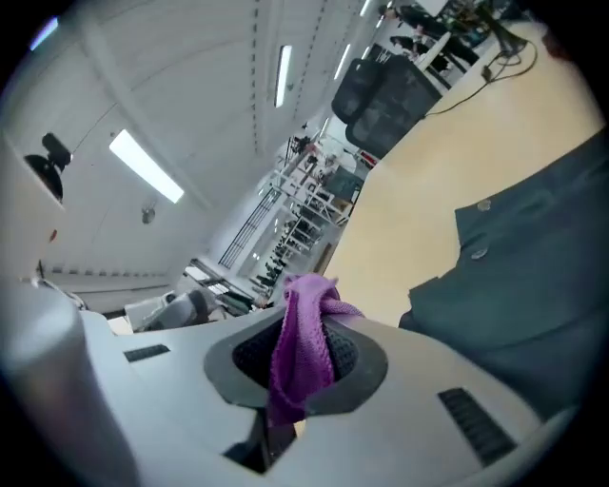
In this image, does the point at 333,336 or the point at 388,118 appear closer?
the point at 333,336

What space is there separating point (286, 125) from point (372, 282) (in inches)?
182.83

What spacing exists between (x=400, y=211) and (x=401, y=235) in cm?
8.0

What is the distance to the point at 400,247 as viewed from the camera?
0.245 metres

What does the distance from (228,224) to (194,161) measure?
8.191 feet

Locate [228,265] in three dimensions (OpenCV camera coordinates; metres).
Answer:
(-2.218, 0.795, 4.141)

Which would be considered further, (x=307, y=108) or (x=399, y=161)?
(x=307, y=108)

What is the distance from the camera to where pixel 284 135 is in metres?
3.452

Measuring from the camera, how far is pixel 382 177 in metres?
0.527

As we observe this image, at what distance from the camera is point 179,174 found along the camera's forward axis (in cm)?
154.7

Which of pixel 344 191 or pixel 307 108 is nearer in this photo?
pixel 344 191

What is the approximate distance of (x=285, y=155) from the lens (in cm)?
403.8

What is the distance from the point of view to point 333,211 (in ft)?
11.513

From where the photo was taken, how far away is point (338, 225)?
352.5 cm

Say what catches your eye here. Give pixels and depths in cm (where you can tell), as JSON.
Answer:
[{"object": "cloth", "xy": [303, 342], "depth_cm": 7.9}, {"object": "backpack", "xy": [532, 276]}]

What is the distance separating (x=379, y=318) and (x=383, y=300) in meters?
0.032

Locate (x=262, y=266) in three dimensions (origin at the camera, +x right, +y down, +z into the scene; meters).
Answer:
(-1.188, 0.822, 4.307)

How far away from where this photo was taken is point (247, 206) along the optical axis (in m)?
4.187
